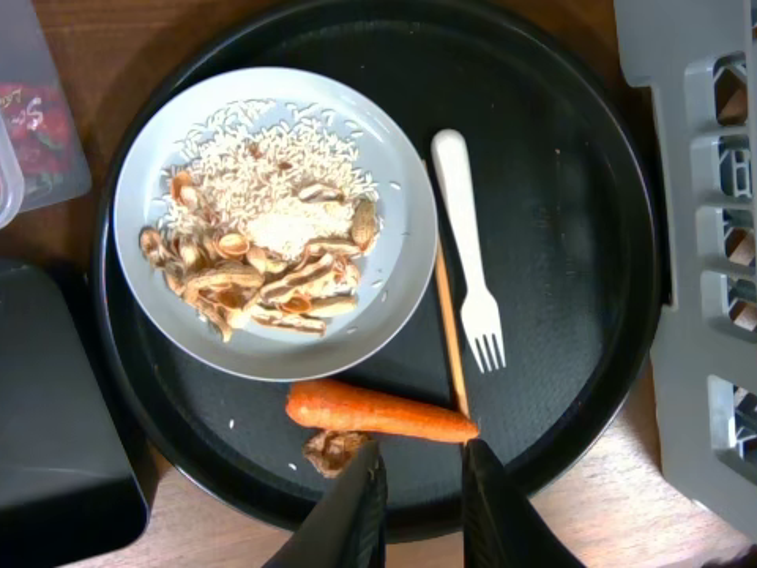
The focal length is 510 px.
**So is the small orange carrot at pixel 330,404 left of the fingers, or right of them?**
Left.

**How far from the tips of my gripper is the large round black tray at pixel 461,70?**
27.9 centimetres.

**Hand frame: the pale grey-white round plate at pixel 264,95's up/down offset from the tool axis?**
Up by 4.1 centimetres.

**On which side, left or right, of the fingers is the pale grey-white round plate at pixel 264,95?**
Left.

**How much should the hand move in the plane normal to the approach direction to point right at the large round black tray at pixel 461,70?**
Right by 2.0 centimetres, up by 5.2 centimetres.

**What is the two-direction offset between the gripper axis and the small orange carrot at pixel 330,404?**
Left by 6.1 centimetres, down by 13.6 centimetres.

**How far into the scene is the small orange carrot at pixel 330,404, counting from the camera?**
32.1 centimetres.

